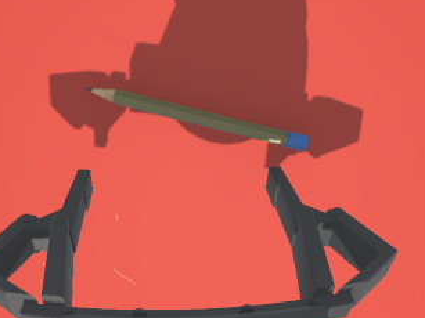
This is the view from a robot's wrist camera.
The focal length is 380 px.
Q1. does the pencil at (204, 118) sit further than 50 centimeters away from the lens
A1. No.

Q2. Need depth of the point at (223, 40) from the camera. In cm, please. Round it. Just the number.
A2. 19

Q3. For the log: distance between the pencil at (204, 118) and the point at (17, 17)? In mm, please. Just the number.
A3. 121

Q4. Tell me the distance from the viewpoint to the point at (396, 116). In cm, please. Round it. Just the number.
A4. 20

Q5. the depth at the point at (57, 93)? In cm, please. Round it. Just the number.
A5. 20

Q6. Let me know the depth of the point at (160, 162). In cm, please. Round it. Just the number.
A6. 21

